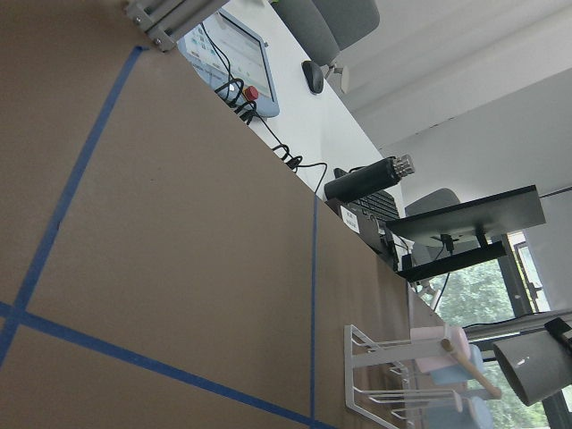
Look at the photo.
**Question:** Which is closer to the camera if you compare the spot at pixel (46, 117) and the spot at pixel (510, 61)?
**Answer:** spot at pixel (46, 117)

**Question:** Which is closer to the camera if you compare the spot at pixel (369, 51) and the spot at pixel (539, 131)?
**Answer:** spot at pixel (539, 131)

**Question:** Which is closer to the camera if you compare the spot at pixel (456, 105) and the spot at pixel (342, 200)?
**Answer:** spot at pixel (342, 200)

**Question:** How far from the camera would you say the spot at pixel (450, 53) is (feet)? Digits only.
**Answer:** 7.4

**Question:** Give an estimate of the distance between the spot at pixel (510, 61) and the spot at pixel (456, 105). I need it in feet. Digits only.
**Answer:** 1.1

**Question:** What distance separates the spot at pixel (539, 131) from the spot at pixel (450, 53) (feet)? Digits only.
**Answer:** 2.1

